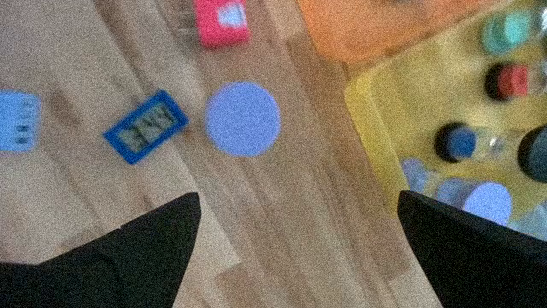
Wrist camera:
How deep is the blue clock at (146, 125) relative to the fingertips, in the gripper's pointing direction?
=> 13.1 cm
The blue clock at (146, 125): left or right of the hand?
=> left
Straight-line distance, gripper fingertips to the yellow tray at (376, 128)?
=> 14.5 cm
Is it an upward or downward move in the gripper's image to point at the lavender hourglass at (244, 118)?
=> up
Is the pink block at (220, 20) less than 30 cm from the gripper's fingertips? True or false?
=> true
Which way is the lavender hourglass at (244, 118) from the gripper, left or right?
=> left
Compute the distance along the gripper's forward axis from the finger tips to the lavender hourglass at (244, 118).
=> 6.2 cm
